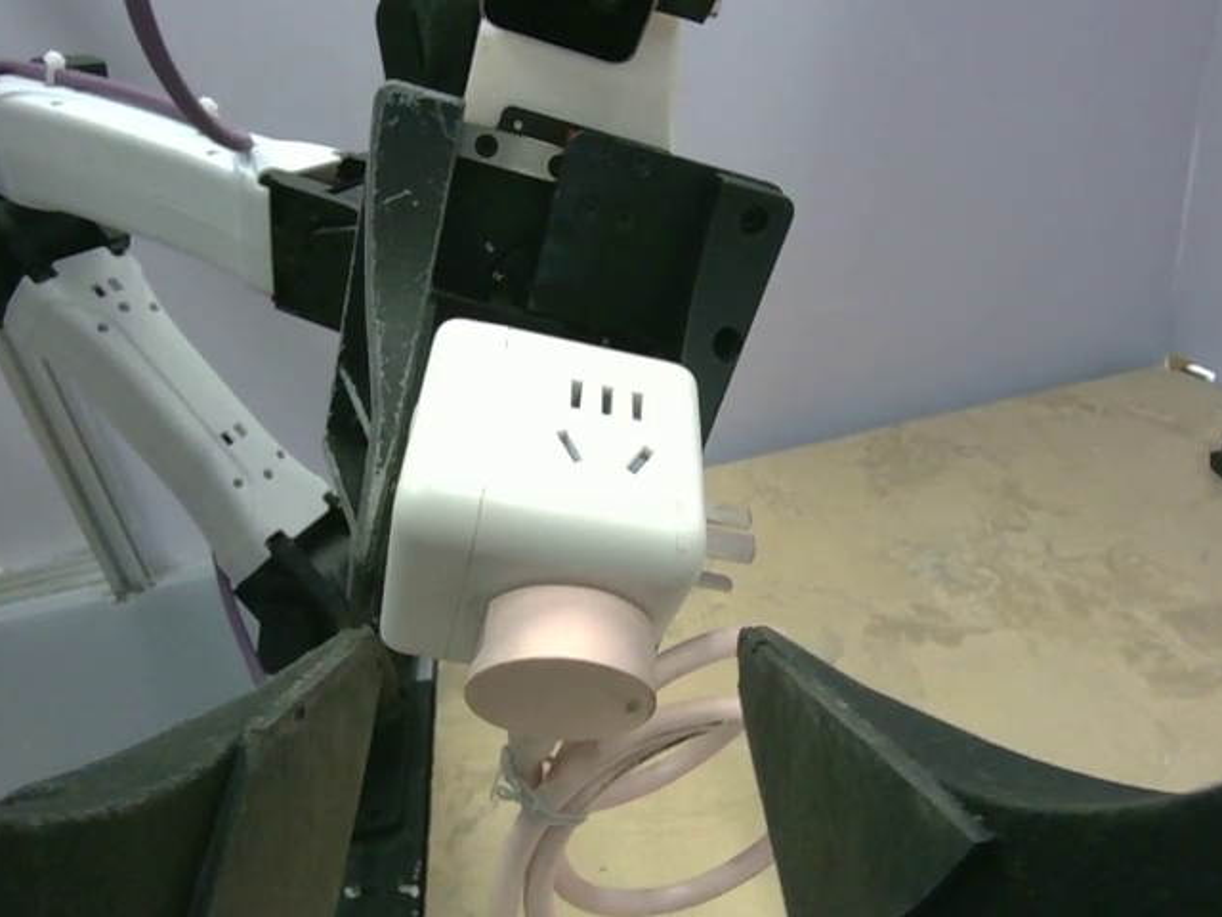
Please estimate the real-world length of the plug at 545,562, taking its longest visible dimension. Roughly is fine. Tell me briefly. I'd guess 79 millimeters.
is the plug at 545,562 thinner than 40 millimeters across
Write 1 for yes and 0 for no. 0
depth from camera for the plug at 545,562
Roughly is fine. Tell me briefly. Looks like 149 millimeters.
